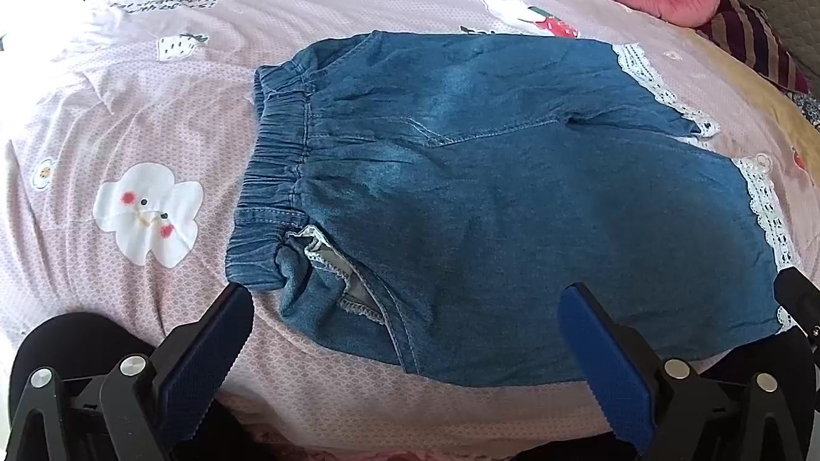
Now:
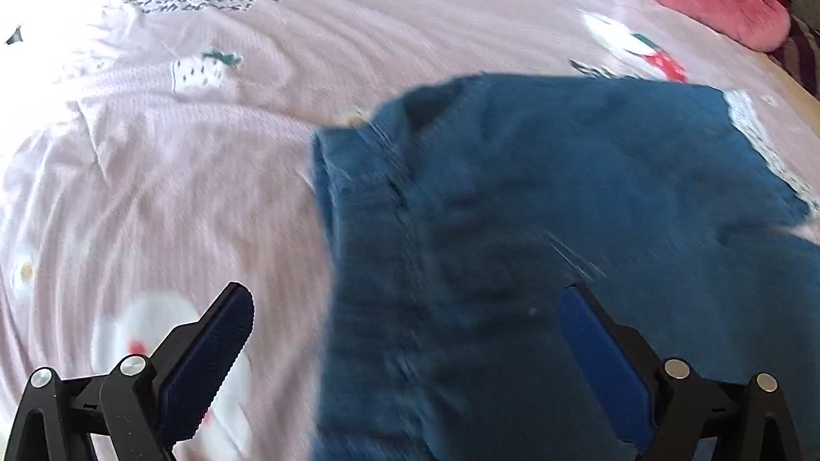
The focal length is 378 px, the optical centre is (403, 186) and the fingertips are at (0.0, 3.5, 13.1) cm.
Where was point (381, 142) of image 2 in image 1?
[297, 70]
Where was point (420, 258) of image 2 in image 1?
[314, 124]
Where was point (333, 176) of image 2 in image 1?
[265, 93]
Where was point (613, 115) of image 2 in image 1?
[485, 56]
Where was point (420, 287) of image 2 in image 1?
[312, 137]
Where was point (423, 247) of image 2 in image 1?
[316, 119]
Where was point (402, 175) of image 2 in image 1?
[309, 87]
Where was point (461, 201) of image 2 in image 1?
[345, 97]
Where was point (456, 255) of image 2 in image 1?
[339, 124]
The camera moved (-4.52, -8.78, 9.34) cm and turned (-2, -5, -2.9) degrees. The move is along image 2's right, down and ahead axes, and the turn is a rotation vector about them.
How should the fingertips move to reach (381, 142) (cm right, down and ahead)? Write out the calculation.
Same point in image 1: (297, 70)
Lens distortion: too large to triangulate
Estimated depth ≈ 21.2 cm
Right of the camera = (x − centre x) × depth / focal length = (381 − 403) × 21.2 / 378 = -1.2 cm
Down from the camera = (y − centre y) × depth / focal length = (142 − 186) × 21.2 / 378 = -2.5 cm
Offset = (right, down, depth) − fingertips = (-1.2, -2.5, 21.2) − (0.0, 3.5, 13.1) = (-1.2, -6.0, 8.1) cm
If I closed now, would that point be between the fingertips? no
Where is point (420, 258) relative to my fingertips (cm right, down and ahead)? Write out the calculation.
Same point in image 1: (314, 124)
Lens distortion: small
Corrected for the turn = (314, 124) rotated by (2, 5, 2.9) degrees = (351, 108)
Disparity in y = 108 − 258 = -150 px
Pixels from centre = 108 − 186 = -78 px
Depth = (focal length × move down − pixels from centre × move ahead) / disparity = (378 × (-8.78) − (-78) × 9.34) / (-150) = (-3318.84 − (-728.52)) / (-150) = -2590.32 / (-150) = 17.3 cm
Right of the camera = (x − centre x) × depth / focal length = (420 − 403) × 17.3 / 378 = 0.8 cm
Down from the camera = (y − centre y) × depth / focal length = (258 − 186) × 17.3 / 378 = 3.3 cm
Offset = (right, down, depth) − fingertips = (0.8, 3.3, 17.3) − (0.0, 3.5, 13.1) = (0.8, -0.2, 4.2) cm
If I closed now, would that point be between the fingertips? no
